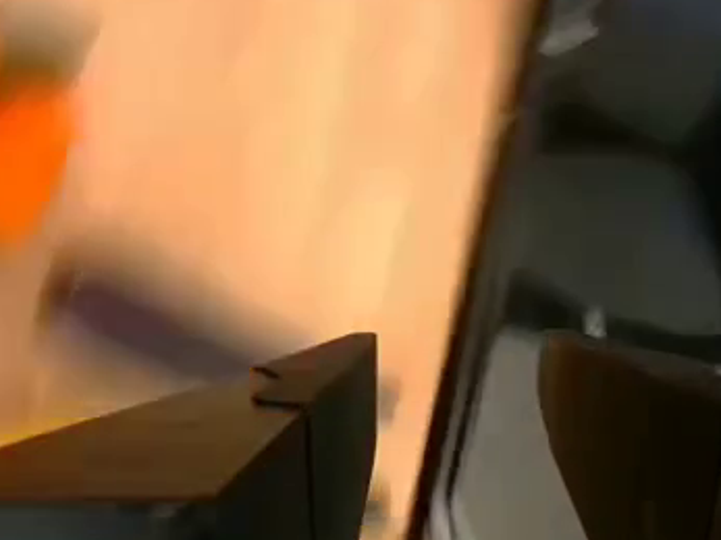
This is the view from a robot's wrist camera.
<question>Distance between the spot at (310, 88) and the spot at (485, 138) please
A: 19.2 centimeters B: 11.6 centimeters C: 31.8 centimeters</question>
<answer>B</answer>
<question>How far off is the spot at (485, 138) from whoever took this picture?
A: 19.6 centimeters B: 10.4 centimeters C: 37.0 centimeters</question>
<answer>C</answer>
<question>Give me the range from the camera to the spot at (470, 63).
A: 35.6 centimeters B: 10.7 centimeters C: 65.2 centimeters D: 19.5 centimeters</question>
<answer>A</answer>
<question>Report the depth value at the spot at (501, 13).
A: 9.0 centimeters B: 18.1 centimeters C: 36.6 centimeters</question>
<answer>C</answer>
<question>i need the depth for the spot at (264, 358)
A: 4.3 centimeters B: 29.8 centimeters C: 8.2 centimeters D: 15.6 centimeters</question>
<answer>B</answer>
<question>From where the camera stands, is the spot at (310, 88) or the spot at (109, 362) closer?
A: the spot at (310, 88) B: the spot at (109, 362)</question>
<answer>B</answer>
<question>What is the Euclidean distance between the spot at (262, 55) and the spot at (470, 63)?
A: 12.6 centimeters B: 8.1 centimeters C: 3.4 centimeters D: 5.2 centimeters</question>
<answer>A</answer>
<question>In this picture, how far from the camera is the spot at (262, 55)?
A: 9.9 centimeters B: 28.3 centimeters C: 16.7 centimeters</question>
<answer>B</answer>
